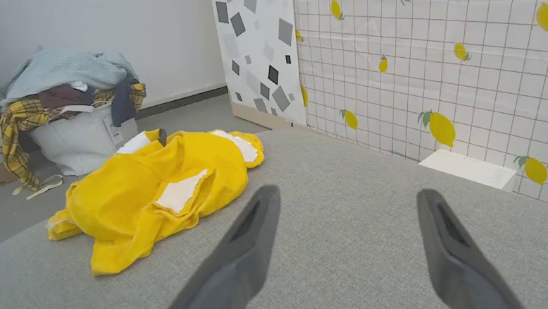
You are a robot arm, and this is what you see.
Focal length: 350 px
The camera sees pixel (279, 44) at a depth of one hundred thirty-one centimetres.
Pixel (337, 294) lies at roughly twenty-six centimetres from the camera.
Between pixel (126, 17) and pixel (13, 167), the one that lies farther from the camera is pixel (126, 17).
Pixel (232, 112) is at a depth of one hundred eighty-six centimetres.
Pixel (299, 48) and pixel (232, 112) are seventy centimetres apart.
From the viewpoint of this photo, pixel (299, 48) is one hundred twenty-four centimetres away.
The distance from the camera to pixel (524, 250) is twenty-seven centimetres.
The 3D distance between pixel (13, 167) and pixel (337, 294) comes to one hundred forty-one centimetres.
